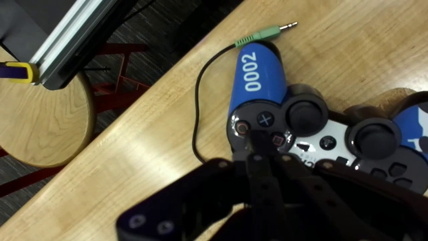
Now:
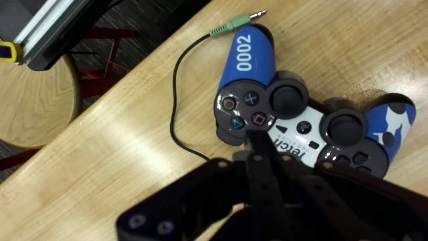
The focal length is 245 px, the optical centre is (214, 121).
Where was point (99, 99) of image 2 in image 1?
[119, 117]
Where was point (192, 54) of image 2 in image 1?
[216, 65]
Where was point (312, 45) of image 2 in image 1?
[348, 49]
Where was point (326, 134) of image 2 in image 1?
moved
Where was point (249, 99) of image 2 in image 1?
moved
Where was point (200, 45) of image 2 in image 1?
[224, 56]
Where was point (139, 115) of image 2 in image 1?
[162, 133]
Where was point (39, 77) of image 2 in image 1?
[53, 95]
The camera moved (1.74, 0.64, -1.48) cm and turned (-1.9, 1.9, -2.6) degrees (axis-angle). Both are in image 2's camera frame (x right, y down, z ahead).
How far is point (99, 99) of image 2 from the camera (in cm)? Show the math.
In image 1: (119, 117)
Lens distortion: small
Without the rotation = (119, 117) rotated by (1.9, -1.9, 2.6) degrees = (110, 104)
Disparity in x = 110 - 99 = 11 px
Pixels from centre = 110 - 214 = -104 px
Depth = (focal length × move right - pixels from centre × move ahead) / disparity = (245 × 1.74 - (-104) × (-1.48)) / 11 = (426.3 - 153.92) / 11 = 272.38 / 11 = 24.8 cm
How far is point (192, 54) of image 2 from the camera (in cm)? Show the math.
In image 1: (216, 65)
Lens distortion: small
Without the rotation = (216, 65) rotated by (1.9, -1.9, 2.6) degrees = (211, 56)
Disparity in x = 211 - 192 = 19 px
Pixels from centre = 211 - 214 = -3 px
Depth = (focal length × move right - pixels from centre × move ahead) / disparity = (245 × 1.74 - (-3) × (-1.48)) / 19 = (426.3 - 4.44) / 19 = 421.86 / 19 = 22.2 cm
